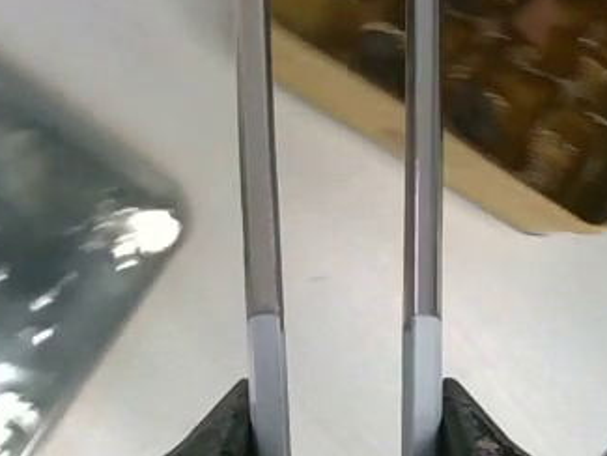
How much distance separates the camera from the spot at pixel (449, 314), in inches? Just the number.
14.6
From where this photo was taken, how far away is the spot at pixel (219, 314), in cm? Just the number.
35.2
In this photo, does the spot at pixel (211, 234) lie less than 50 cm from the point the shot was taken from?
Yes.
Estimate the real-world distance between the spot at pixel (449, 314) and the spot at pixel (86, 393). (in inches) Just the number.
6.4
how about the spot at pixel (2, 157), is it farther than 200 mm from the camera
Yes.
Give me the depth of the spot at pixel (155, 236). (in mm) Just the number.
345
